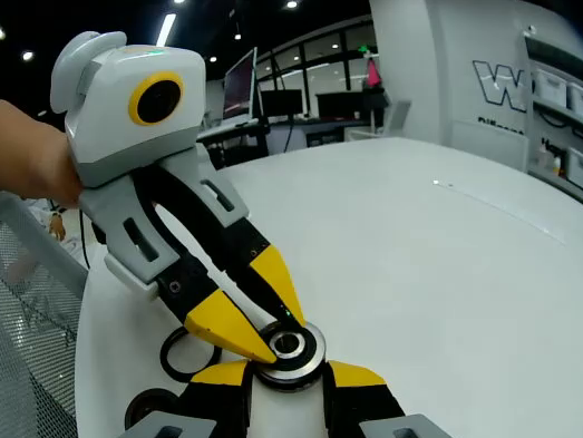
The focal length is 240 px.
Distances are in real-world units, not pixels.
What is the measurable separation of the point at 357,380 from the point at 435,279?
13.9 centimetres

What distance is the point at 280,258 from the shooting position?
5.13 inches

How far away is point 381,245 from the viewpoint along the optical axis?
0.736ft

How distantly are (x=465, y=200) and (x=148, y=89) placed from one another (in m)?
0.428

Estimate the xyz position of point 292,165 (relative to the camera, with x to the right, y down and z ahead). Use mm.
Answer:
(3, -129, 556)

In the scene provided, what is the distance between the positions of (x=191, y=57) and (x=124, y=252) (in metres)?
0.094

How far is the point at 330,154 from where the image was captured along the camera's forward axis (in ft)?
2.121

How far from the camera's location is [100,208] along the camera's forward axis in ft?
0.282

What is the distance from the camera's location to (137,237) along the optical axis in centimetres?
9.6

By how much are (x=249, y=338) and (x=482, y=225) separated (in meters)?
0.318

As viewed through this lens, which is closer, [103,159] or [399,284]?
[103,159]

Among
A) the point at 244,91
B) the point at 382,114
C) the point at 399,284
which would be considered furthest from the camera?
the point at 382,114

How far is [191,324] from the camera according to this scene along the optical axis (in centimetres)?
8.9

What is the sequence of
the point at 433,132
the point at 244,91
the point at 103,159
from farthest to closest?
the point at 433,132, the point at 244,91, the point at 103,159

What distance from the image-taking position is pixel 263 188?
1.353 feet

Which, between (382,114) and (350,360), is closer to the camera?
(350,360)

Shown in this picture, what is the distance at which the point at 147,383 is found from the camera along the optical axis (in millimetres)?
104

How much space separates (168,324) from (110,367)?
2.50 inches

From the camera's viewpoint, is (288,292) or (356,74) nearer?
(288,292)

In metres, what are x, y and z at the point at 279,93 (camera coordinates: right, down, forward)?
(-0.129, -1.398, 2.338)

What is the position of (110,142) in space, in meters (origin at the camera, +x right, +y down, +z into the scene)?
(-0.074, -0.034, 0.073)

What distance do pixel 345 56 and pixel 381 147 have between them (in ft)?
9.819

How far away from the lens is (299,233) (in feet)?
0.859
